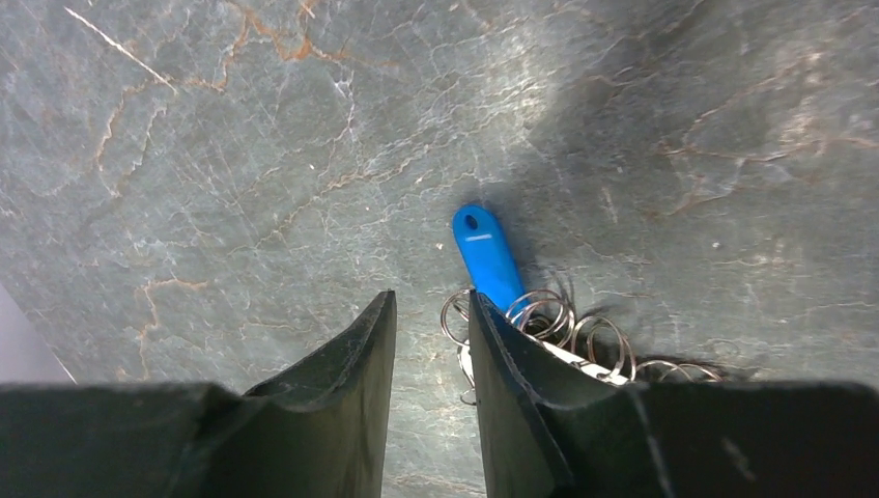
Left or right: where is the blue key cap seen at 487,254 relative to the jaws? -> Right.
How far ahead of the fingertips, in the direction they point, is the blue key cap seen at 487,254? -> Approx. 0.016 meters.
